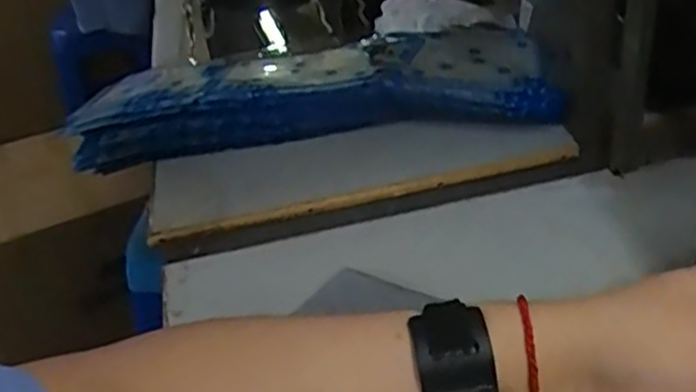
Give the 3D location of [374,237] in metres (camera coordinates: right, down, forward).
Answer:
(0.022, 0.034, 0.566)

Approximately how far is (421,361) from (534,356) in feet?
0.175

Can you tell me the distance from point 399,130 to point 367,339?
0.359 m

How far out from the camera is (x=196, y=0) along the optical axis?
1.099 meters

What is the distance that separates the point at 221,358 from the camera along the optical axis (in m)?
0.340

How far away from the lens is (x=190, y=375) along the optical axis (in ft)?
1.098

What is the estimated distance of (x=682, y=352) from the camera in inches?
11.83

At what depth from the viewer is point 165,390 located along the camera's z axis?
1.082 feet

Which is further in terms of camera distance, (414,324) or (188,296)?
(188,296)

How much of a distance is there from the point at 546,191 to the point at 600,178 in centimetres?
4.9

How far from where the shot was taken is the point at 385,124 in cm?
68.4

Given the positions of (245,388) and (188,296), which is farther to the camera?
(188,296)

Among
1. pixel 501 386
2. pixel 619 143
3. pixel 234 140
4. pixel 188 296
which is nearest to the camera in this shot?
pixel 501 386

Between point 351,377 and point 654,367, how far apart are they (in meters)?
0.135

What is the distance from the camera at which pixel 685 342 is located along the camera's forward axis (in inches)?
11.79

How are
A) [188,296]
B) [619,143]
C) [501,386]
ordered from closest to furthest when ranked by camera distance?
[501,386] → [188,296] → [619,143]

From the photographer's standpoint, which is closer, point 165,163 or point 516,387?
point 516,387

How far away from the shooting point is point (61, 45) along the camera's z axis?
1.761 meters

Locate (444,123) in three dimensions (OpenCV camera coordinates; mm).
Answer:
(89, -67, 645)

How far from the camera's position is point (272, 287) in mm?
559

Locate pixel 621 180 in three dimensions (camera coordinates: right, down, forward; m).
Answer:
(0.230, -0.013, 0.585)

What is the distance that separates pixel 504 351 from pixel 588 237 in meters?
0.284

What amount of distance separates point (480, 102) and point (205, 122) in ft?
0.840
